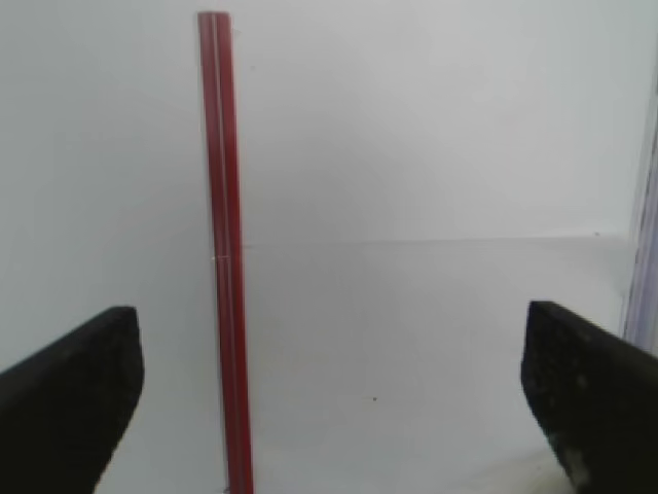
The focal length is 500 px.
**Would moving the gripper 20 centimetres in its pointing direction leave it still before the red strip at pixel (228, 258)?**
No

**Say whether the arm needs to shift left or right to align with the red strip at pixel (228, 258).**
Left

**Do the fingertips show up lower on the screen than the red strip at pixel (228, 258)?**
Yes

